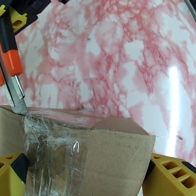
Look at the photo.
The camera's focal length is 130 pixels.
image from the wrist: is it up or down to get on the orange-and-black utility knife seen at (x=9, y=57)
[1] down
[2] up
2
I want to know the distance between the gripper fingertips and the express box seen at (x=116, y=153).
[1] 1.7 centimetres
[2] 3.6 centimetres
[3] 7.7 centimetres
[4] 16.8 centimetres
2
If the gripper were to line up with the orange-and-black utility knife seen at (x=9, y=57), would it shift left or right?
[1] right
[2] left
2
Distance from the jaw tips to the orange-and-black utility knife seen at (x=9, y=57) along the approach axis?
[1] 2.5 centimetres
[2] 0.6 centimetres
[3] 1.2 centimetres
1
